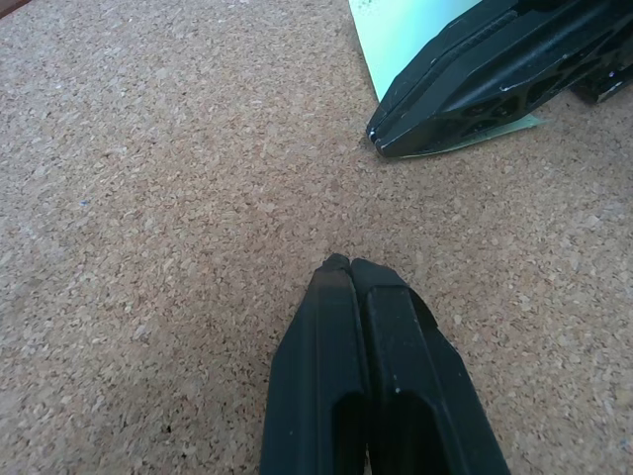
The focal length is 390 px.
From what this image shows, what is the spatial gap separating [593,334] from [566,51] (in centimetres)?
7.3

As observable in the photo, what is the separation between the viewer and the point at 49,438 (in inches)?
3.44

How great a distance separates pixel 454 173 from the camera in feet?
0.398

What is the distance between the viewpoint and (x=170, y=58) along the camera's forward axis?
0.148 metres

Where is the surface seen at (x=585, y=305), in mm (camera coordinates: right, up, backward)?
(71, -17, -101)

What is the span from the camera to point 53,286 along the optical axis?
0.104m

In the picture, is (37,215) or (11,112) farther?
(11,112)

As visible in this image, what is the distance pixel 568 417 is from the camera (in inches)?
3.49

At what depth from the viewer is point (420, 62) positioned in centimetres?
11.6

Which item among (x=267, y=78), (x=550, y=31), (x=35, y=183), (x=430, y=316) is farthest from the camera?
(x=267, y=78)

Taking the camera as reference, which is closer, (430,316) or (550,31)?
(430,316)

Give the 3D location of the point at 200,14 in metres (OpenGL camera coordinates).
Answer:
(-0.049, 0.095, -0.161)

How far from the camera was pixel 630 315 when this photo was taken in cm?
10.0

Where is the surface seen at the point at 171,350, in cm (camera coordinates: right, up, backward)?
(-3.6, -2.7, -9.6)

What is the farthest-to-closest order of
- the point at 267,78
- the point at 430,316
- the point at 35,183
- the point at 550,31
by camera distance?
the point at 267,78 → the point at 35,183 → the point at 550,31 → the point at 430,316

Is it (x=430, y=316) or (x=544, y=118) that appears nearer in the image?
(x=430, y=316)

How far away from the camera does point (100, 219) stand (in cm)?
11.4

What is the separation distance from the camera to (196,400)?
9.1 centimetres

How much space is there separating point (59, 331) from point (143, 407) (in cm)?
3.1

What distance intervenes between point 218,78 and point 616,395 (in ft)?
0.502

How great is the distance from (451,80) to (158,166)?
0.091m

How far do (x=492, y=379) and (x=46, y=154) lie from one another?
0.485ft

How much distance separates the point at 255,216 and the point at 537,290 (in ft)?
0.263
